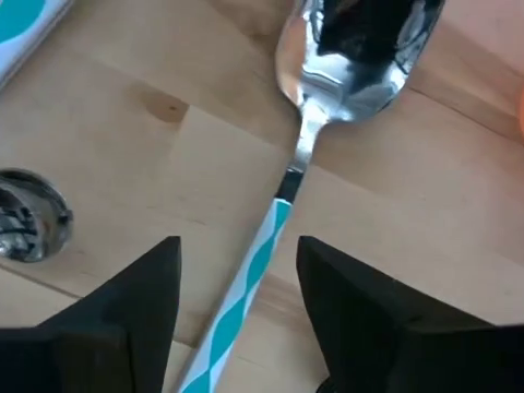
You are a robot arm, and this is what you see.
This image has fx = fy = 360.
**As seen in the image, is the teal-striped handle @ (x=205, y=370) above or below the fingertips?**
below

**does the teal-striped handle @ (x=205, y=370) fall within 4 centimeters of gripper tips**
no

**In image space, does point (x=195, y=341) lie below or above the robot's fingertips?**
below

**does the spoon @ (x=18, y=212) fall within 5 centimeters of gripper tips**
no

